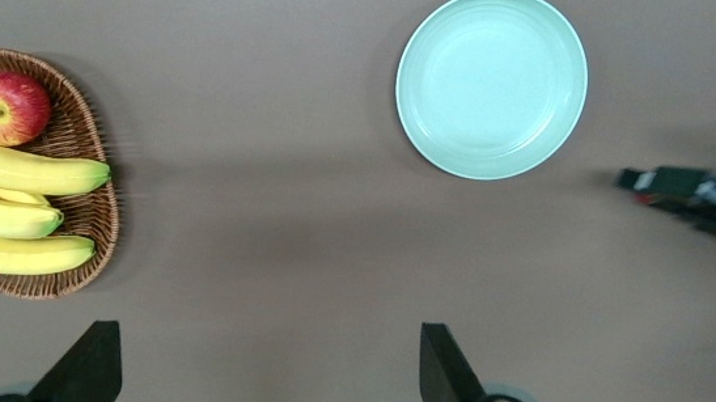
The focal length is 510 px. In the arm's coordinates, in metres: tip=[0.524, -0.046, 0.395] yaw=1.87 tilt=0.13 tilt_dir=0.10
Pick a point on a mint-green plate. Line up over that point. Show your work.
Mint-green plate: at (492, 70)
Spot straight below the gripper: (303, 120)
Gap right in the picture: about 0.201 m
Gap up in the picture: about 0.050 m
Picture right, in the arm's axes = (cos(yaw), sin(yaw)) = (cos(1.87), sin(1.87)) = (-0.295, 0.956)
Picture up, in the arm's axes = (-sin(yaw), cos(yaw)) = (-0.956, -0.295)
Move = gap right * picture right + gap up * picture up = 0.201 * (-0.295, 0.956) + 0.050 * (-0.956, -0.295) = (-0.107, 0.177) m
Target = tip + move = (0.524, -0.046) + (-0.107, 0.177) = (0.417, 0.131) m
Distance to move = sqrt((-0.107)^2 + 0.177^2) = 0.207 m
Lined up to begin with (within 0.02 m)? 0.207 >= 0.02, so no
